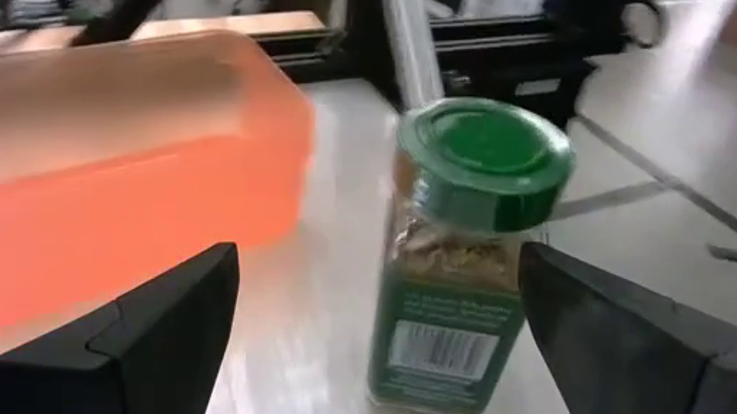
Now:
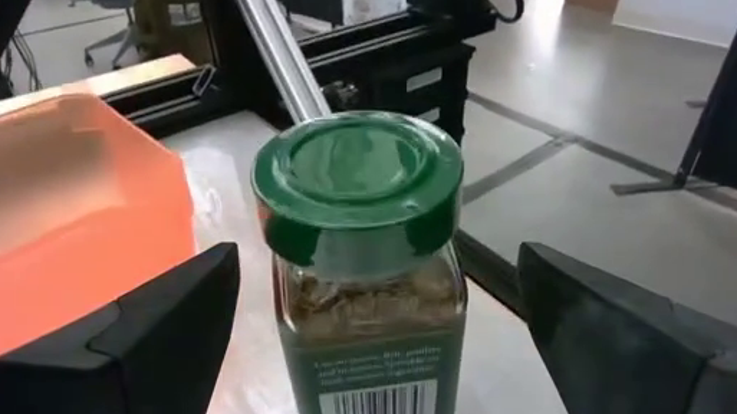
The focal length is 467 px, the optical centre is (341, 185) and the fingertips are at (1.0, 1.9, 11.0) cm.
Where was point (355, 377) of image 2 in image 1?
[433, 314]
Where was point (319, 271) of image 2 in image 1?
[432, 217]
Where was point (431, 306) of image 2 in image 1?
[510, 275]
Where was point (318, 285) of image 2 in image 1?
[422, 231]
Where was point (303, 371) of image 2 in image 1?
[392, 296]
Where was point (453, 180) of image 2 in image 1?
[562, 175]
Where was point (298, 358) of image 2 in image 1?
[391, 283]
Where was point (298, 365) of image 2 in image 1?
[389, 290]
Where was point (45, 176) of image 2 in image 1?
[185, 95]
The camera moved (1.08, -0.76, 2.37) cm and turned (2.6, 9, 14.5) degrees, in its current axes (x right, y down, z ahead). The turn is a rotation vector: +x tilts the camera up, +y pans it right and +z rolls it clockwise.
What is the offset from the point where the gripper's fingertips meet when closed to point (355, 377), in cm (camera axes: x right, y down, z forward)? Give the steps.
Same point in image 1: (433, 314)
Lens distortion: small
Without the rotation = (433, 314) rotated by (-2.6, -9, -14.5) degrees = (391, 316)
Disparity in y = 316 - 377 = -61 px
Pixels from centre = 316 - 185 = 131 px
Depth = (focal length * move down - pixels from centre * move ahead) / disparity = (467 * (-0.76) - 131 * 2.37) / (-61) = (-354.92 - 310.47) / (-61) = -665.39 / (-61) = 10.9 cm
Right of the camera = (x - centre x) * depth / focal length = (355 - 341) * 10.9 / 467 = 0.3 cm
Down from the camera = (y - centre y) * depth / focal length = (377 - 185) * 10.9 / 467 = 4.5 cm
From the fingertips = (right, down, depth) - fingertips = (0.3, 4.5, 10.9) - (1.0, 1.9, 11.0) = (-0.7, 2.6, -0.1) cm
Is that point where the fingertips would close? no
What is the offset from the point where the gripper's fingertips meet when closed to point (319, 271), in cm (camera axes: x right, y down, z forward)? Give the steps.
Same point in image 1: (432, 217)
Lens distortion: small
Without the rotation = (432, 217) rotated by (-2.6, -9, -14.5) degrees = (366, 223)
Disparity in y = 223 - 271 = -48 px
Pixels from centre = 223 - 185 = 38 px
Depth = (focal length * move down - pixels from centre * move ahead) / disparity = (467 * (-0.76) - 38 * 2.37) / (-48) = (-354.92 - 90.06) / (-48) = -444.98 / (-48) = 9.3 cm
Right of the camera = (x - centre x) * depth / focal length = (319 - 341) * 9.3 / 467 = -0.4 cm
Down from the camera = (y - centre y) * depth / focal length = (271 - 185) * 9.3 / 467 = 1.7 cm
From the fingertips = (right, down, depth) - fingertips = (-0.4, 1.7, 9.3) - (1.0, 1.9, 11.0) = (-1.4, -0.2, -1.7) cm
Is that point where the fingertips would close? yes
